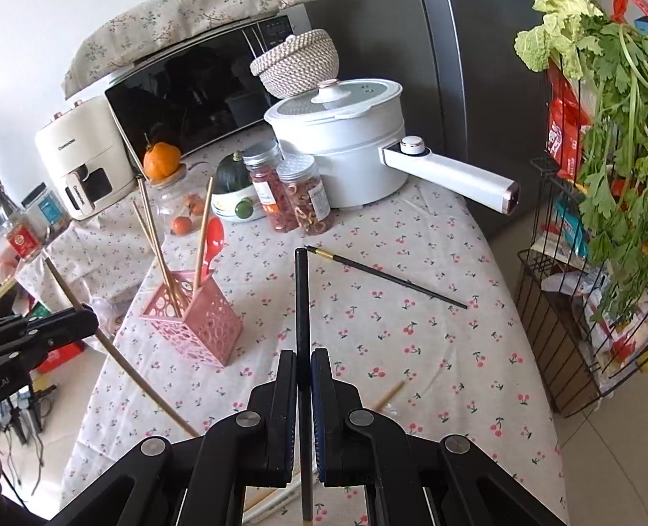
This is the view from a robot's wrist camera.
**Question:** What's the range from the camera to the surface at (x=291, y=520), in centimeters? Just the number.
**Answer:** 20.0

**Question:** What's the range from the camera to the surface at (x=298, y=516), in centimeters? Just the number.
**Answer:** 20.3

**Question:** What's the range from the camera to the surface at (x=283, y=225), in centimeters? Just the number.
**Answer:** 51.7

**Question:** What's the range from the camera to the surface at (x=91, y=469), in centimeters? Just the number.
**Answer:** 25.0

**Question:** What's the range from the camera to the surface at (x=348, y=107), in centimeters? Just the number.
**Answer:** 39.0

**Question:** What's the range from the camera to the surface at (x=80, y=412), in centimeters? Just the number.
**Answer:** 67.7

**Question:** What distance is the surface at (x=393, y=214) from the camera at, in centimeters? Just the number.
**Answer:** 48.8

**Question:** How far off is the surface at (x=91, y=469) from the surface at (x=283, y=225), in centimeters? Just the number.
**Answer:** 48.6

